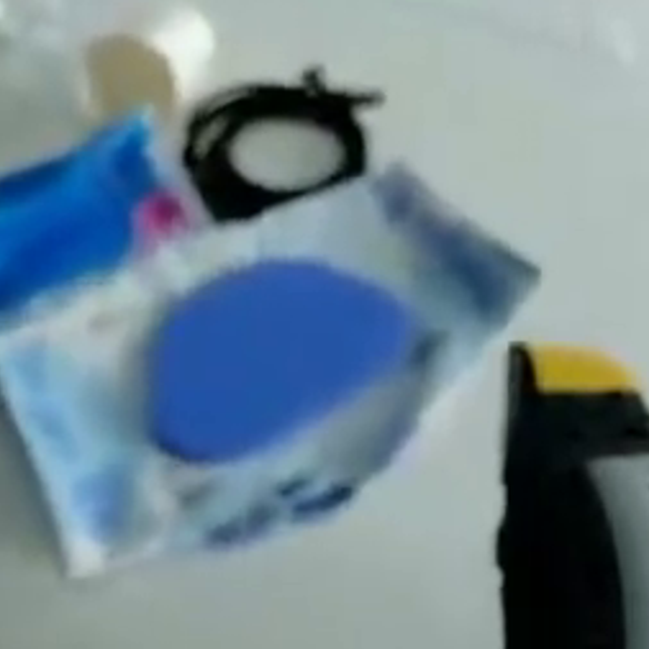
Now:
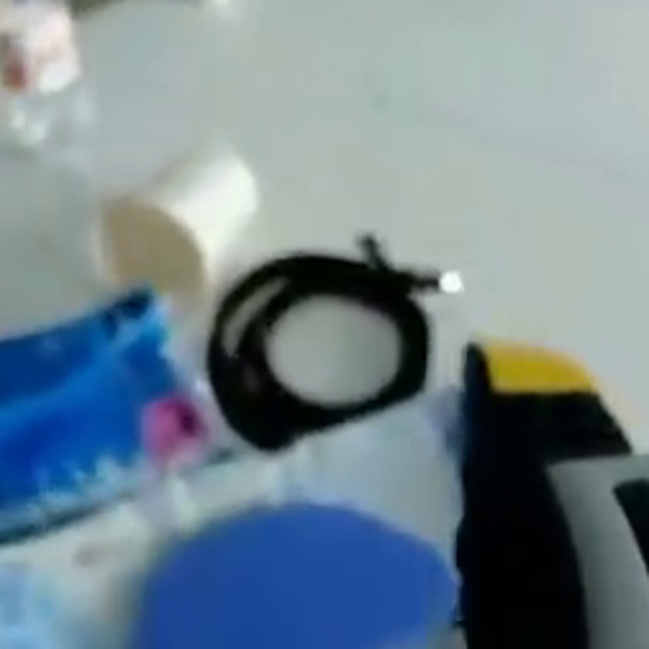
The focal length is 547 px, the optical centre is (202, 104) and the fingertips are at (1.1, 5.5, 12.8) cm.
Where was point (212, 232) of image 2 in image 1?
[182, 61]
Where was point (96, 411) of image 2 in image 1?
[92, 212]
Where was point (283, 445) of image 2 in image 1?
[254, 217]
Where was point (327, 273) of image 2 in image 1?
[277, 100]
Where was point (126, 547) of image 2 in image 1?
[133, 313]
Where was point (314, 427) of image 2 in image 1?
[277, 204]
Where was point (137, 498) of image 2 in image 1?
[138, 271]
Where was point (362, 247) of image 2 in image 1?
[306, 80]
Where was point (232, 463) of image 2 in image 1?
[213, 234]
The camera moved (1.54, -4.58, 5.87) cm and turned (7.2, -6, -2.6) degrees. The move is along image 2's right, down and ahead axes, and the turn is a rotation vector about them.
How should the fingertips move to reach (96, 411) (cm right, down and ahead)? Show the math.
In image 1: (92, 212)
Lens distortion: too large to triangulate
Estimated depth ≈ 19.4 cm
Right of the camera ≈ -4.3 cm
Down from the camera ≈ 12.5 cm
Offset = (right, down, depth) - fingertips = (-4.3, 12.5, 19.4) - (1.1, 5.5, 12.8) = (-5.4, 7.0, 6.6) cm
Is that point where the fingertips would close? no
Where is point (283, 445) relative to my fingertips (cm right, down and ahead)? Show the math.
In image 1: (254, 217)
Lens distortion: too large to triangulate
Estimated depth ≈ 18.7 cm
Right of the camera ≈ 3.2 cm
Down from the camera ≈ 13.7 cm
Offset = (right, down, depth) - fingertips = (3.2, 13.7, 18.7) - (1.1, 5.5, 12.8) = (2.1, 8.2, 5.9) cm
Is that point where the fingertips would close? no
